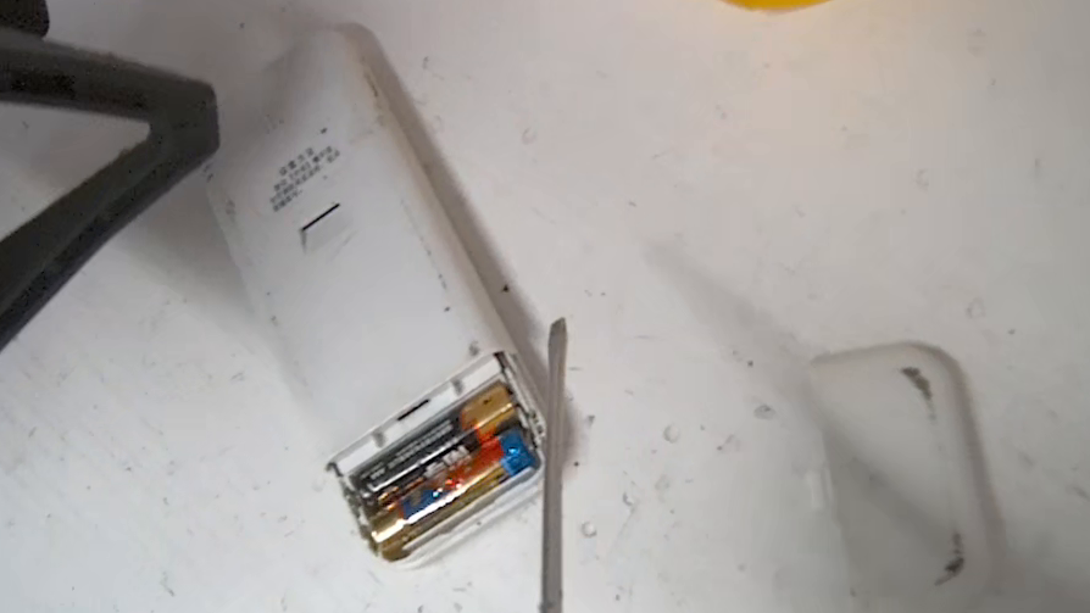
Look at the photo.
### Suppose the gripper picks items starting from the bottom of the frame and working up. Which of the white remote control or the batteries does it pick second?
The white remote control

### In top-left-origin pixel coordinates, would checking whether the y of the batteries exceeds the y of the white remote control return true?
Yes

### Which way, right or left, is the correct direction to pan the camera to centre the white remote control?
Left

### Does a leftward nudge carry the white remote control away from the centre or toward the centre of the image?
Away from the centre

